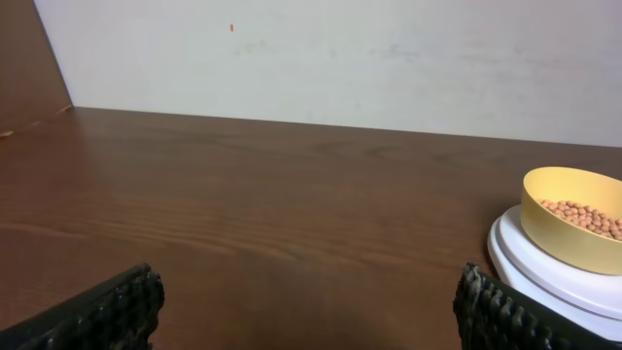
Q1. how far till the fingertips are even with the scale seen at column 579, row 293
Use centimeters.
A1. Around 11.4 cm forward.

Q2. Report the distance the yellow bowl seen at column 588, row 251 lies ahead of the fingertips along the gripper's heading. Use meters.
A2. Still 0.130 m.

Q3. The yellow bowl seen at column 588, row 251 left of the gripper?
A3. No.

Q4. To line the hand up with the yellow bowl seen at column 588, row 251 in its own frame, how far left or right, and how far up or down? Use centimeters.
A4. In the gripper frame, pointing the fingers straight at the yellow bowl seen at column 588, row 251 calls for a shift of 22.3 cm to the right and 9.4 cm down.

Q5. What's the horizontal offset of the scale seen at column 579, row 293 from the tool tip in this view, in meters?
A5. 0.215 m to the right to line up with the scale seen at column 579, row 293.

